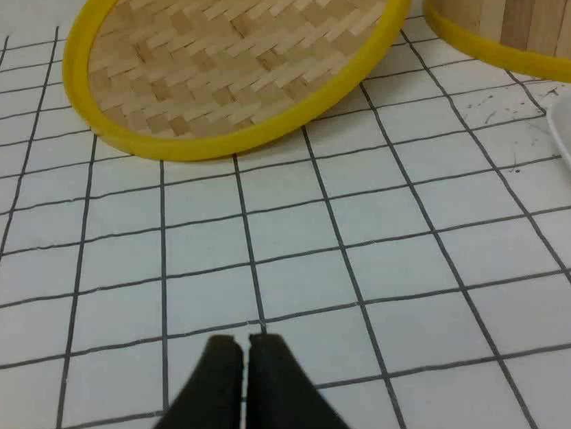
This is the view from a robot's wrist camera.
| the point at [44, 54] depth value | 51.1 centimeters. |
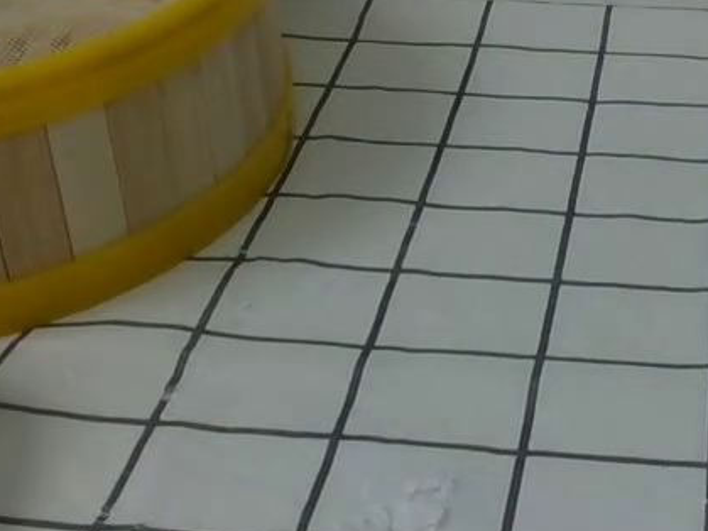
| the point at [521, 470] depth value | 37.0 centimeters. |
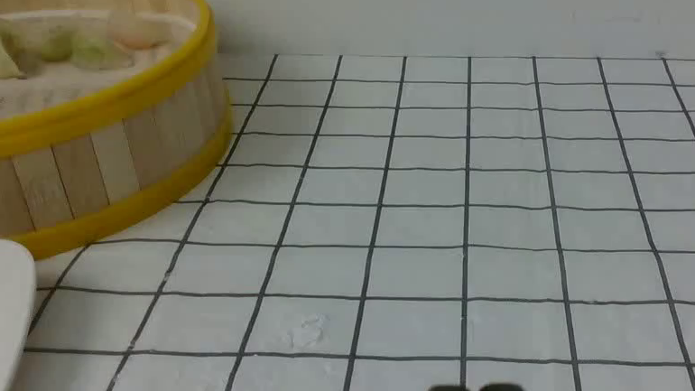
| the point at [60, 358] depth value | 36.9 centimeters. |
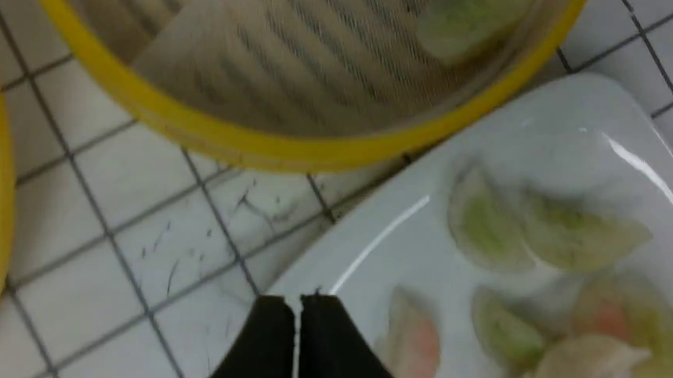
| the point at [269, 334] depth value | 9.9 centimeters. |
